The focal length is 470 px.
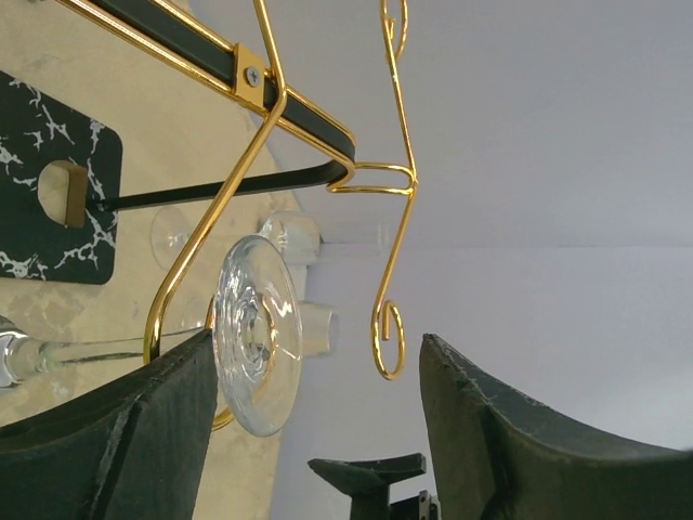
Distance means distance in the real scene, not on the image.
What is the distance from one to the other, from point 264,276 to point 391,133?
62.0 cm

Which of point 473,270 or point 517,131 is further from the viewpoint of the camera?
point 473,270

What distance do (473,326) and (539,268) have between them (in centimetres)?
19.2

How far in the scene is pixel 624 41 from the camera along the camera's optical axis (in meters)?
0.547

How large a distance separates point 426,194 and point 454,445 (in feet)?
2.611

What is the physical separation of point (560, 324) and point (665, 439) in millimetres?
253

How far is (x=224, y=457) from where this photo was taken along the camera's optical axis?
64.9 centimetres

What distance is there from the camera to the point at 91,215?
1.275 feet

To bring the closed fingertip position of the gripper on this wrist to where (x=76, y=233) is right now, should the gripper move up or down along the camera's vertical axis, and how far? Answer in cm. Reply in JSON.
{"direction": "up", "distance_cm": 4.7}

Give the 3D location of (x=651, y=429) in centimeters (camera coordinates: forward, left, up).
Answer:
(79.6, -52.8, -29.4)

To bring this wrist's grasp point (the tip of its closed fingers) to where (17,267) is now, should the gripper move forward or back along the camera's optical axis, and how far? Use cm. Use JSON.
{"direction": "forward", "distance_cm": 17.5}

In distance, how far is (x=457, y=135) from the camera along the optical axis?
72.3 centimetres

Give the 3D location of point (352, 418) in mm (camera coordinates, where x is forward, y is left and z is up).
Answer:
(903, -11, -309)

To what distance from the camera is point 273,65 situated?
18.4 centimetres

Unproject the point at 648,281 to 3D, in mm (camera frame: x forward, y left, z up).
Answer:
(916, -598, -42)

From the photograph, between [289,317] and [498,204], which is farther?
[498,204]

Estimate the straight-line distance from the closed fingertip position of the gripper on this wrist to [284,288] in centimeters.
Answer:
3.3

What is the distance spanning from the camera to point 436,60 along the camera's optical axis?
0.604 m

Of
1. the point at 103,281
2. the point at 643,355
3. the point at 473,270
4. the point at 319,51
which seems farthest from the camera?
the point at 473,270

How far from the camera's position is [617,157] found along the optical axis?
725mm

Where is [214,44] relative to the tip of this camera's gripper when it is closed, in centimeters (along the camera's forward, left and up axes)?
(1.0, 3.7, 9.9)

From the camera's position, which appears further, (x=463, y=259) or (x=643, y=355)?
(x=463, y=259)

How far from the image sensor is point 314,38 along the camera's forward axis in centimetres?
59.7

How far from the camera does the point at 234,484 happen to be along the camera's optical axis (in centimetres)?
67.8

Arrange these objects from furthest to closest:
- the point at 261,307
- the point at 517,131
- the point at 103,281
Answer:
the point at 517,131
the point at 103,281
the point at 261,307

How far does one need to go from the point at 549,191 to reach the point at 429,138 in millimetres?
252

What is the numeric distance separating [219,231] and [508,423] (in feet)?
1.954
